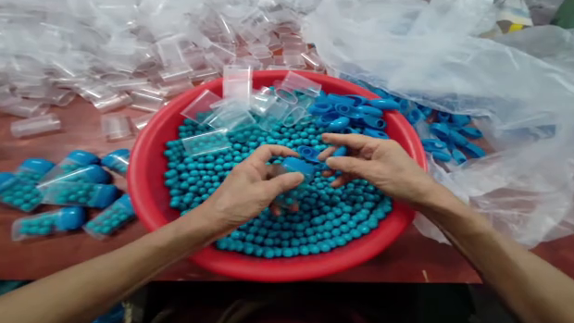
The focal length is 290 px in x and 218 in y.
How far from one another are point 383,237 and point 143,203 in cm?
24.0

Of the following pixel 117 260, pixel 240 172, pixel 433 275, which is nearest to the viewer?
pixel 117 260

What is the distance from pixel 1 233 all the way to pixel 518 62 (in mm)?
664

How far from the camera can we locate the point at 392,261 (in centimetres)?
40.0

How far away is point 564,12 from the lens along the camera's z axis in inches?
20.63

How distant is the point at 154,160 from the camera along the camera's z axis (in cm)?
34.3

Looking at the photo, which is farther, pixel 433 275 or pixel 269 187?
pixel 433 275

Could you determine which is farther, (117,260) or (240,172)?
(240,172)

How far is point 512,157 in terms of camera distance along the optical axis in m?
0.405

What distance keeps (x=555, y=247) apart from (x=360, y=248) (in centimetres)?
33.8

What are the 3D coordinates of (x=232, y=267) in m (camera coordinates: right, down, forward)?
(-0.047, 0.122, 0.284)

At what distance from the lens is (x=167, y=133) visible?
360 mm

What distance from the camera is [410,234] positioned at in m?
0.423

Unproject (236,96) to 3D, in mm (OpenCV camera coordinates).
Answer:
(-65, -111, 369)

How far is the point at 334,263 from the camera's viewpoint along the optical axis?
29.4 centimetres

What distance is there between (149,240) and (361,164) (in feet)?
0.626

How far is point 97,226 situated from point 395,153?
0.377m

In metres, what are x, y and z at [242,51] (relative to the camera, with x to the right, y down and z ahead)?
(-0.089, -0.290, 0.553)

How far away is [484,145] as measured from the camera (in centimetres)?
48.0

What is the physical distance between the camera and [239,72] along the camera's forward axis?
1.217 feet

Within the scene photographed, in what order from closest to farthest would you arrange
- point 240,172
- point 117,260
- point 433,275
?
point 117,260, point 240,172, point 433,275

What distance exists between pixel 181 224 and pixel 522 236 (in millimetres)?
397
